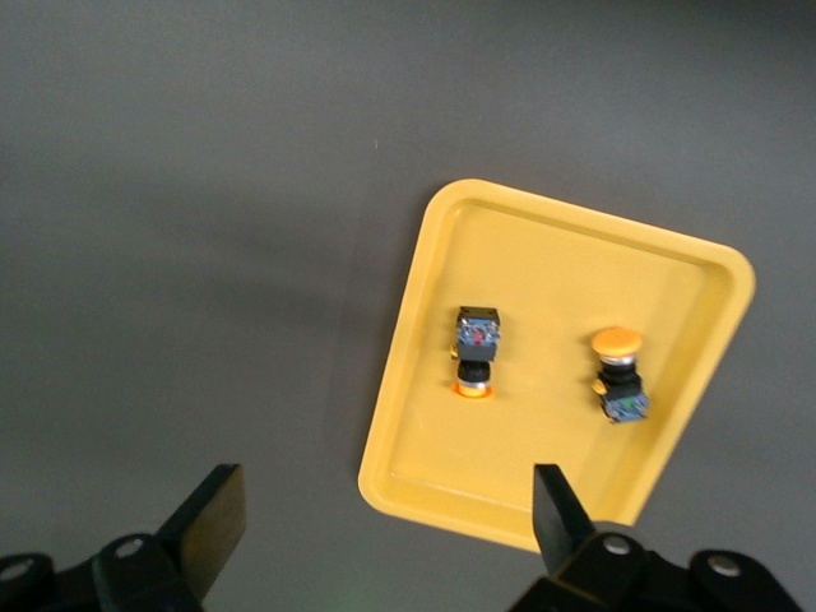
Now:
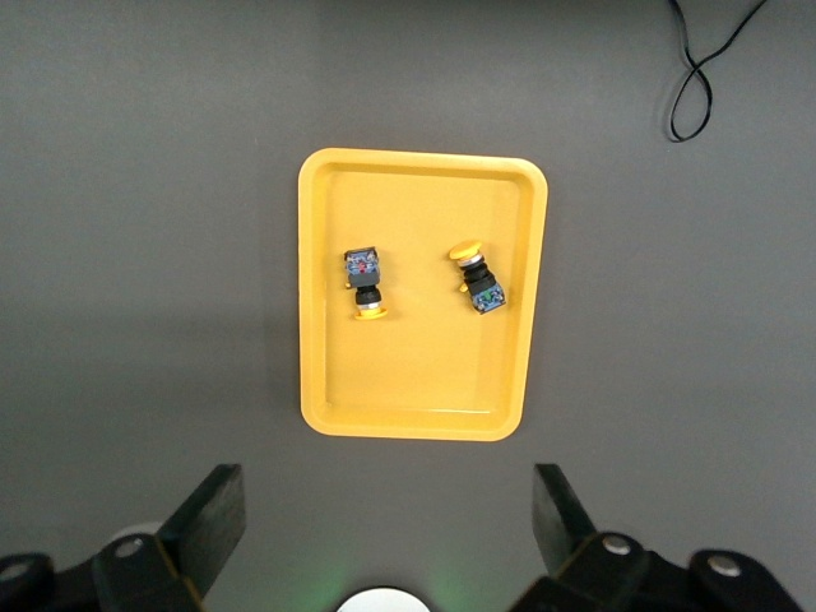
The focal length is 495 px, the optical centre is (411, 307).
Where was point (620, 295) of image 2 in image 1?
[788, 430]
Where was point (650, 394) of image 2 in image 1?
[783, 548]
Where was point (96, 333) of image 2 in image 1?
[128, 332]
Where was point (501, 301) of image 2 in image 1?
[642, 414]
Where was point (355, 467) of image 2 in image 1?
[401, 543]
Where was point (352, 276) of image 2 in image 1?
[463, 344]
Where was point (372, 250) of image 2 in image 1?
[495, 315]
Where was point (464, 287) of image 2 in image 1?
[600, 386]
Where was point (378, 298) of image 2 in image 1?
[486, 377]
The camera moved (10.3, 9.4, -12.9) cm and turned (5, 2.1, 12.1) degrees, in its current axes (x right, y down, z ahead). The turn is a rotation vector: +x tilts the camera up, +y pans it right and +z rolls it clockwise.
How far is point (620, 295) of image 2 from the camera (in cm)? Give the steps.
Match in image 1: (788, 430)
Lens distortion: small
Corrected for the turn = (788, 430) rotated by (-5, -2.1, -12.1) degrees = (788, 392)
Parallax in x = 788 − 620 = 168 px
Pixels from centre = 788 − 411 = 377 px
Depth = (focal length × move right − pixels from centre × move ahead) / parallax = (495 × 10.3 − 377 × (-12.9)) / 168 = (5098.5 − (-4863.3)) / 168 = 9961.8 / 168 = 59.3 cm
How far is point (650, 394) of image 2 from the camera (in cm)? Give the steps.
Match in image 1: (783, 548)
Lens distortion: small
Corrected for the turn = (783, 548) rotated by (-5, -2.1, -12.1) degrees = (816, 511)
Parallax in x = 816 − 650 = 166 px
Pixels from centre = 816 − 411 = 405 px
Depth = (focal length × move right − pixels from centre × move ahead) / parallax = (495 × 10.3 − 405 × (-12.9)) / 166 = (5098.5 − (-5224.5)) / 166 = 10323 / 166 = 62.2 cm
